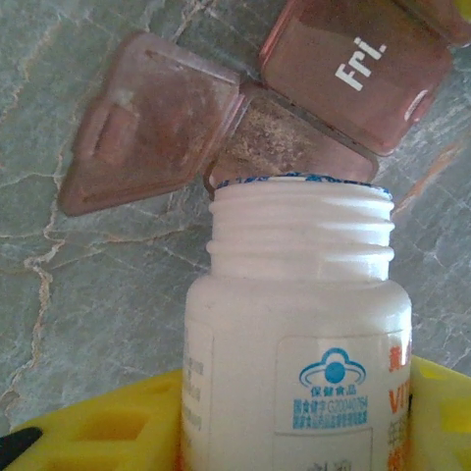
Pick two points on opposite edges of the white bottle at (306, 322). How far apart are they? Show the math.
Real size: about 3.9 cm
Opposite edges: (185, 322), (410, 322)
Size in pixels = 410 - 185 = 225 px
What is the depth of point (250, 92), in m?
0.103
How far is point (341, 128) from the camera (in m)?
0.089
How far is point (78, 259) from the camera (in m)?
0.116
